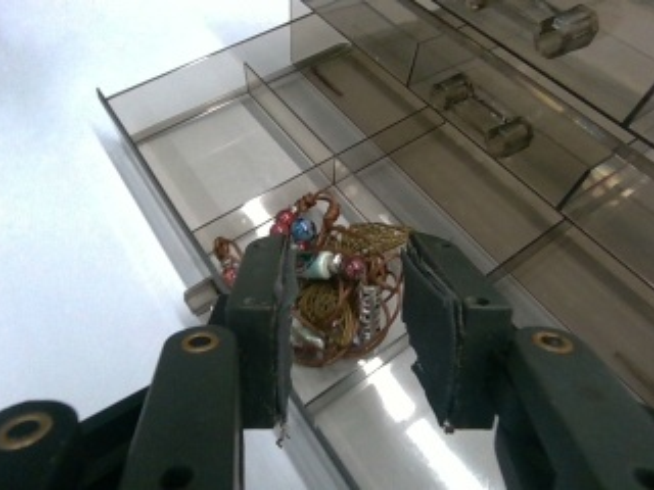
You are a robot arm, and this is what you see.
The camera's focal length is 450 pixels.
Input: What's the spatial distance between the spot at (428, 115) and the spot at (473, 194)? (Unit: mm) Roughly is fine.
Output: 46
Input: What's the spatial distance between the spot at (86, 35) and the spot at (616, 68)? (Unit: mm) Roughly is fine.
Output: 262
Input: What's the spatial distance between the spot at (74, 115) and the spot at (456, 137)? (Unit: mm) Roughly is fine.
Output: 186
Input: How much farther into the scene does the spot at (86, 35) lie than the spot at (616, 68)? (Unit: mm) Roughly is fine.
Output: 138
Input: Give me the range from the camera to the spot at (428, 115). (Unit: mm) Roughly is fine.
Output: 212
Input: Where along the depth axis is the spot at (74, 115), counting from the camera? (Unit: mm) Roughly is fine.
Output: 213
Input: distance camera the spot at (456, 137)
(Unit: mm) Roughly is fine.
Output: 211
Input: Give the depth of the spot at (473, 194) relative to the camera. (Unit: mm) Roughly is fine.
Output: 194
